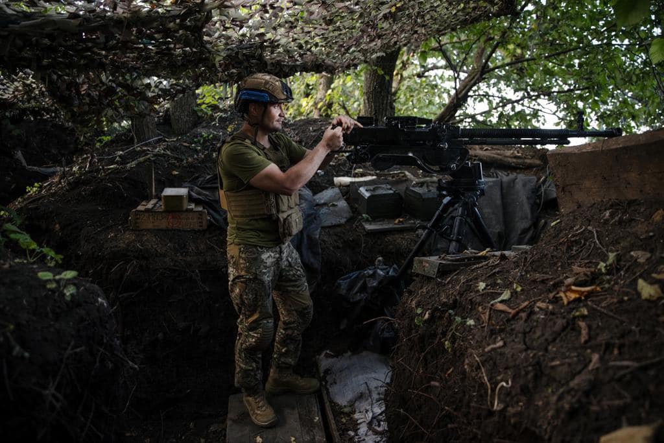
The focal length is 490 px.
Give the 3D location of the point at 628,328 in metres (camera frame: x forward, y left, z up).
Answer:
(2.18, -1.33, -0.48)

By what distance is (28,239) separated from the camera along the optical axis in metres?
3.20

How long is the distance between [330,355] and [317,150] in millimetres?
2355

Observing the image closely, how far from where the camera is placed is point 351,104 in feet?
30.8

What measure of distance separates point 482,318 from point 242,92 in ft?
7.61

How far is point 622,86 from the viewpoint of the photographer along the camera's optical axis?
20.3 ft

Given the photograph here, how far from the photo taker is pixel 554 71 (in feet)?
23.2

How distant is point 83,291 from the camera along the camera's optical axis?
2.65 m

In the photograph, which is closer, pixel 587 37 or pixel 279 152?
pixel 279 152

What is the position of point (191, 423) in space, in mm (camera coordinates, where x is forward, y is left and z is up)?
(4770, 1377, -1978)

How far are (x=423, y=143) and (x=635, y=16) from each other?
2297 millimetres

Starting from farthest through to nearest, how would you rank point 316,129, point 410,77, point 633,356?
point 410,77 → point 316,129 → point 633,356

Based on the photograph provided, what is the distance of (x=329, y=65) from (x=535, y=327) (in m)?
4.10

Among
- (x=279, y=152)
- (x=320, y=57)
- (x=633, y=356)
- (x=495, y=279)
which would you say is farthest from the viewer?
(x=320, y=57)

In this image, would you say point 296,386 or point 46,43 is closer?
point 46,43

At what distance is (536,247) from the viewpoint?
3.38m

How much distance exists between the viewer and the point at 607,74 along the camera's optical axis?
6168mm

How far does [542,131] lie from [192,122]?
17.6 ft

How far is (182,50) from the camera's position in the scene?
4168mm

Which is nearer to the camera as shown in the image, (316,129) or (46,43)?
(46,43)

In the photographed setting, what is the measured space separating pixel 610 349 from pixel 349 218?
3.85 m

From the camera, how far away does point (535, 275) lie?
3.06 meters

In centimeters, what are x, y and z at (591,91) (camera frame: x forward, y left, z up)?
(659, -352, 176)
